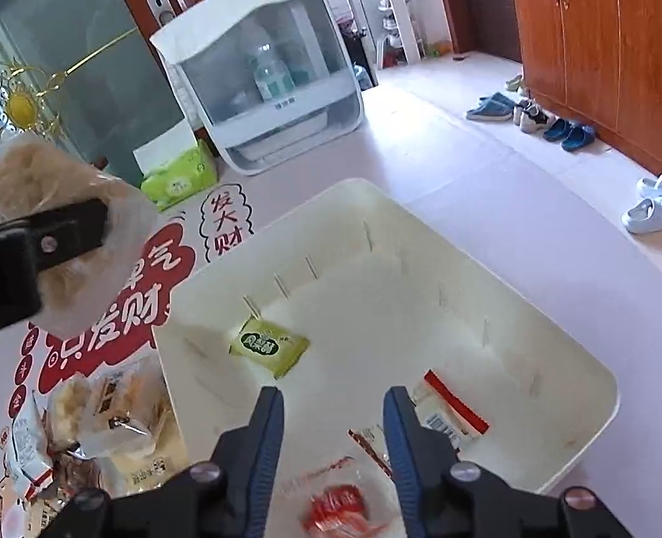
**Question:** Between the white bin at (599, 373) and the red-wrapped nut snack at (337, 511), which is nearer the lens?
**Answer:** The white bin

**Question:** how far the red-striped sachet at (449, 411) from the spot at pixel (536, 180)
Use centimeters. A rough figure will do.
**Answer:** 32 cm

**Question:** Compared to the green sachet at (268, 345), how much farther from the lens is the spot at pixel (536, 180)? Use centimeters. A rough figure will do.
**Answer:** 7 cm

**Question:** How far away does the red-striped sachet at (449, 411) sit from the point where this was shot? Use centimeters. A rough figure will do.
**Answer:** 27 cm

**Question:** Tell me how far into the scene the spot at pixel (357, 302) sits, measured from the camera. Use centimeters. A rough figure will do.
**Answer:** 38 cm

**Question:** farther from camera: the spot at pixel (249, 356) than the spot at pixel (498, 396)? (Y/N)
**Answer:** Y

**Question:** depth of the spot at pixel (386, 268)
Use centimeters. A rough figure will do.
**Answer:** 40 cm

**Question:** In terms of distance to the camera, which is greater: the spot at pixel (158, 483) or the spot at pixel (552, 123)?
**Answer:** The spot at pixel (552, 123)

